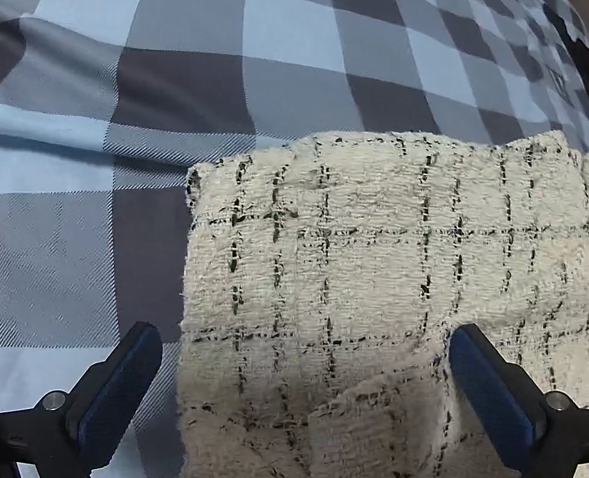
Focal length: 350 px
(1) distance from camera to the point at (66,110)?
(1) 0.043 metres
(2) 0.023 metres
(3) 0.079 metres
(4) 0.147 metres
Solution: (4) 0.147 metres
(2) Depth of the point at (12,202) from the viewer?
(1) 0.043 metres
(2) 0.075 metres
(3) 0.024 metres
(4) 0.132 metres
Solution: (4) 0.132 metres
(3) The point at (486,203) to the point at (66,110), how far?
(1) 0.205 metres
(2) 0.136 metres
(3) 0.307 metres
(4) 0.091 metres
Solution: (1) 0.205 metres
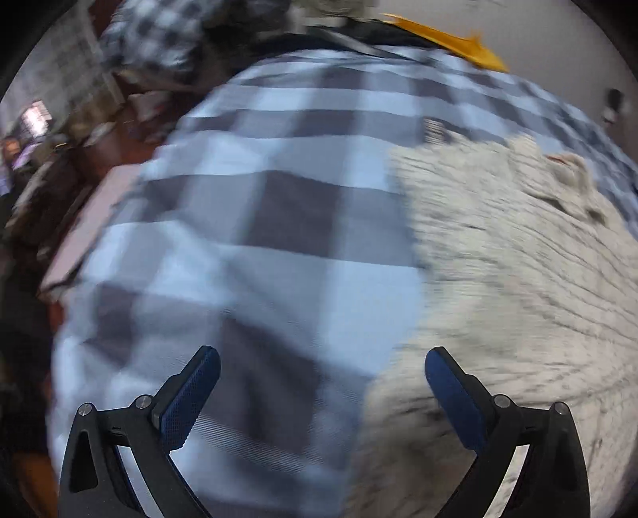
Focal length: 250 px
(4) distance from camera to the point at (324,115)?
(1) 0.531 metres
(2) 0.256 metres
Solution: (2) 0.256 metres
(5) Depth of the point at (268,210) from the viewer?
(1) 0.294 metres
(2) 0.451 metres
(3) 0.192 metres
Solution: (3) 0.192 metres
(6) The point at (520,230) to the point at (268,210), how far?
(1) 0.311 metres
(2) 0.214 metres
Solution: (2) 0.214 metres
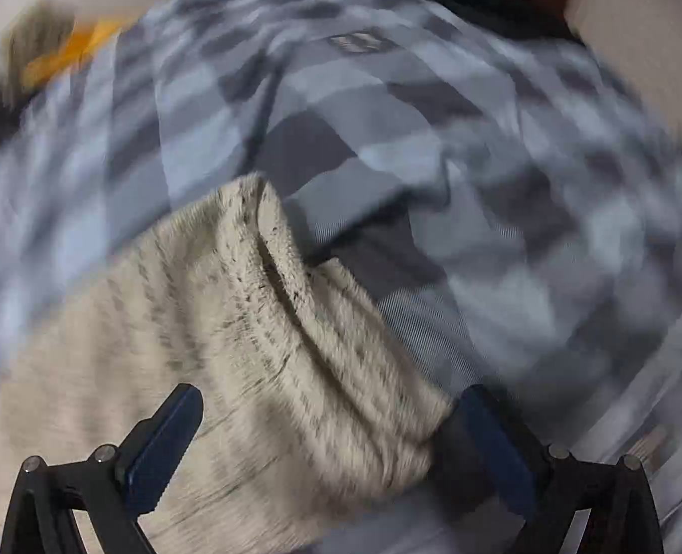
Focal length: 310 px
(7) distance from camera to the point at (252,286)?
(1) 0.111 metres
(2) 0.169 metres
Solution: (2) 0.169 metres
(8) Depth of the point at (96,352) from the viewer?
(1) 0.168 metres
(2) 0.075 metres
(3) 0.112 metres
Solution: (1) 0.168 metres
(9) The point at (500,264) to the point at (223,538), how far?
(1) 0.248 metres
(2) 0.620 metres
(3) 0.157 metres
(4) 0.392 metres
Solution: (1) 0.248 metres
